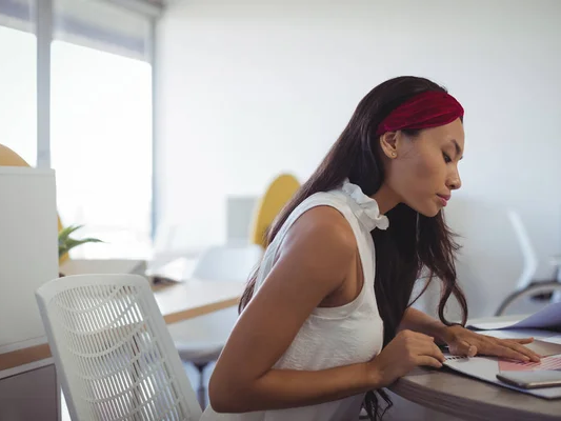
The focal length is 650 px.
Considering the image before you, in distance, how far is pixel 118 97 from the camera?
6.53 meters

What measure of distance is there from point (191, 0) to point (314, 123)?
2.03 m

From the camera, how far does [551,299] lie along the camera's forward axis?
455cm

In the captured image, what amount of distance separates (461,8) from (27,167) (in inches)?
178

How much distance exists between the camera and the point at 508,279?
5118mm

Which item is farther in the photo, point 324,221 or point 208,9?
point 208,9

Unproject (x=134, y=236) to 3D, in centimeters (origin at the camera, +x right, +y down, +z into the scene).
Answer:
(-151, 27, 674)

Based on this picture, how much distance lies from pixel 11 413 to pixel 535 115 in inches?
176

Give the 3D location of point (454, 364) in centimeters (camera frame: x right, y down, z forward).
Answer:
(29, 26, 110)

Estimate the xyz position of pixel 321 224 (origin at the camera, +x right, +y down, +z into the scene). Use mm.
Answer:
(67, 23, 1062)

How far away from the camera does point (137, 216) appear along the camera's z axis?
6.80m

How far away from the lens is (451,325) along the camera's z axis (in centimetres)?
133

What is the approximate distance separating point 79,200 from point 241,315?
17.4 feet

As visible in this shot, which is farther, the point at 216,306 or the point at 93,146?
the point at 93,146

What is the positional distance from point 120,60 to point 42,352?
5436 mm

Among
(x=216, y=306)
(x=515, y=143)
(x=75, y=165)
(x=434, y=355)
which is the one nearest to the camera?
(x=434, y=355)

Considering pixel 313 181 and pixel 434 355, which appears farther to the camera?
pixel 313 181

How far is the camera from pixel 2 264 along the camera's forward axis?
4.99ft

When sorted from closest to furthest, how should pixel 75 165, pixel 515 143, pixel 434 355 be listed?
pixel 434 355, pixel 515 143, pixel 75 165

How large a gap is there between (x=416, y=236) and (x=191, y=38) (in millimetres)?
5907

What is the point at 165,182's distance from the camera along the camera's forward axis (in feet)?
23.0

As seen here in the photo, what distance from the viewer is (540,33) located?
4.99 m

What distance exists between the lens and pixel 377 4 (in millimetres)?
5729
